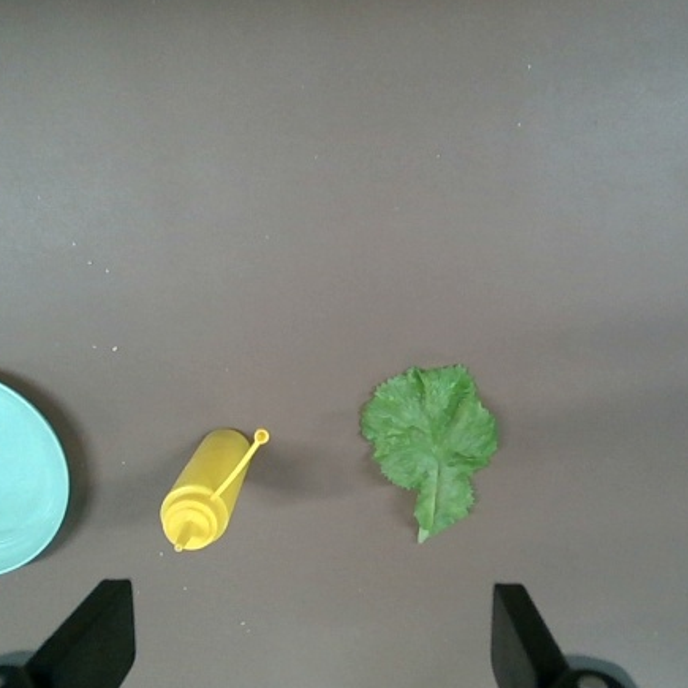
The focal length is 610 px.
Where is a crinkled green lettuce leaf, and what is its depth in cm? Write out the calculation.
Location: (427, 426)
Endpoints: (400, 375), (471, 506)
Apparent size = √((471 - 400)² + (506 - 375)²) = 149 px
True size ≈ 14.2 cm
Depth = focal length · true size / apparent size = 610 · 14.2 / 149 = 58.1 cm
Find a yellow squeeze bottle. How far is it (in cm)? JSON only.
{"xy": [195, 513], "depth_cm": 42.0}
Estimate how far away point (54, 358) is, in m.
0.545
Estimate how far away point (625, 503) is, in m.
0.591
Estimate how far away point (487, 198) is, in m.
0.527
